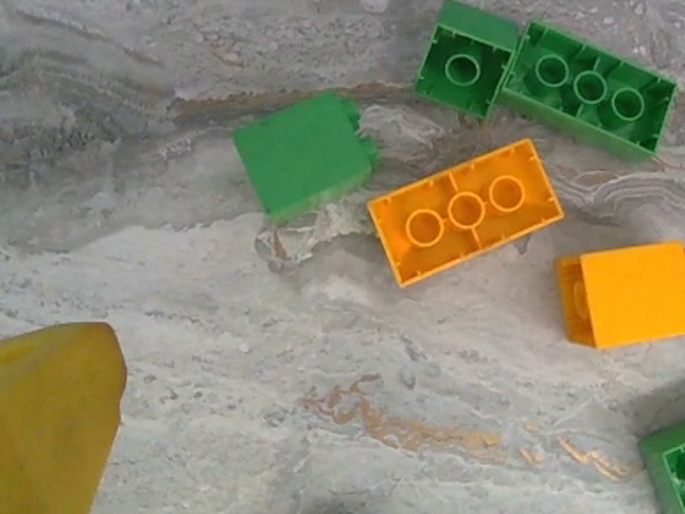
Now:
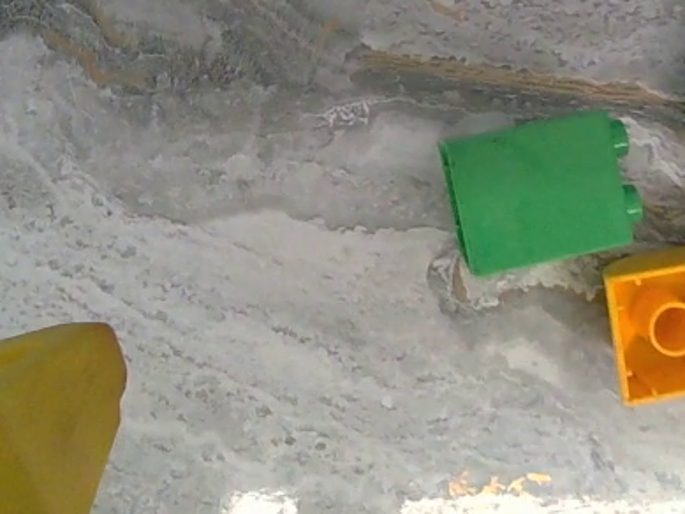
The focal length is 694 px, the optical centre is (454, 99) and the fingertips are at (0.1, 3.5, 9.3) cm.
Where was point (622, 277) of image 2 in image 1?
[377, 199]
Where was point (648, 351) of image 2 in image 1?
[409, 246]
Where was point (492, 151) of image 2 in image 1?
[262, 131]
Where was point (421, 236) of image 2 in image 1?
[245, 220]
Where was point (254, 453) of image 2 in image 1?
[147, 413]
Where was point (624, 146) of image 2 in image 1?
[355, 112]
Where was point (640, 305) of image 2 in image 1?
[395, 216]
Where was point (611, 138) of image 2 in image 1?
[344, 106]
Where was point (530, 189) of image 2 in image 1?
[293, 148]
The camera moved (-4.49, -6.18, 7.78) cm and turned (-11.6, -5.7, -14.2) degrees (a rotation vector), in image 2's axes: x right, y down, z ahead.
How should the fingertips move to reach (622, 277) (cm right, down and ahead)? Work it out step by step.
Match in image 1: (377, 199)
Lens distortion: small
Corrected for the turn = (377, 199) rotated by (11.6, 5.7, 14.2) degrees = (442, 46)
Parallax in y = 46 - 277 = -231 px
Pixels from centre = 46 - 99 = -53 px
Depth = (focal length * move down - pixels from centre * move ahead) / parallax = (694 * (-6.18) - (-53) * 7.78) / (-231) = (-4288.92 - (-412.34)) / (-231) = -3876.58 / (-231) = 16.8 cm
Right of the camera = (x - centre x) * depth / focal length = (622 - 454) * 16.8 / 694 = 4.1 cm
Down from the camera = (y - centre y) * depth / focal length = (277 - 99) * 16.8 / 694 = 4.3 cm
From the fingertips = (right, down, depth) - fingertips = (4.1, 4.3, 16.8) - (0.1, 3.5, 9.3) = (4.0, 0.8, 7.5) cm
Between the fingers? no
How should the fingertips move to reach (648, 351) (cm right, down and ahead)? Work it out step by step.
Match in image 1: (409, 246)
Lens distortion: small
Corrected for the turn = (409, 246) rotated by (11.6, 5.7, 14.2) degrees = (461, 98)
Parallax in y = 98 - 351 = -253 px
Pixels from centre = 98 - 99 = -1 px
Depth = (focal length * move down - pixels from centre * move ahead) / parallax = (694 * (-6.18) - (-1) * 7.78) / (-253) = (-4288.92 - (-7.78)) / (-253) = -4281.14 / (-253) = 16.9 cm
Right of the camera = (x - centre x) * depth / focal length = (648 - 454) * 16.9 / 694 = 4.7 cm
Down from the camera = (y - centre y) * depth / focal length = (351 - 99) * 16.9 / 694 = 6.1 cm
From the fingertips = (right, down, depth) - fingertips = (4.7, 6.1, 16.9) - (0.1, 3.5, 9.3) = (4.6, 2.6, 7.6) cm
Between the fingers? no
